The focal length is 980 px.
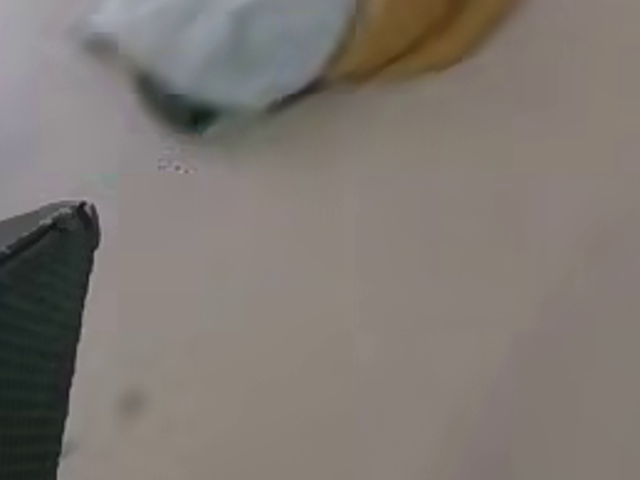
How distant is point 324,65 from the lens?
323mm

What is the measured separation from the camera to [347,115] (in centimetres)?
31.7

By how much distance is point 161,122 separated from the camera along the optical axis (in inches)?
14.16

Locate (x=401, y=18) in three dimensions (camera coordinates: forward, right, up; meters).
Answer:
(0.313, 0.027, 0.072)

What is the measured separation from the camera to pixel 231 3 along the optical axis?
342 mm

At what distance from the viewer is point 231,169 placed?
1.068ft

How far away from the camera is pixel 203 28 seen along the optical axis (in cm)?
34.6

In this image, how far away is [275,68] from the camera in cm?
32.5

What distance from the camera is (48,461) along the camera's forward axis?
0.294ft

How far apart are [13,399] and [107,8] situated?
34.5 centimetres

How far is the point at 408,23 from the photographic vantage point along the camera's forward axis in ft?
1.026

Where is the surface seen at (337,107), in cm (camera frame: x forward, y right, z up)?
(32.1, 0.6, 4.4)

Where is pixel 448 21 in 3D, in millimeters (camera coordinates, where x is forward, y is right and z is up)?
(312, 42, 72)
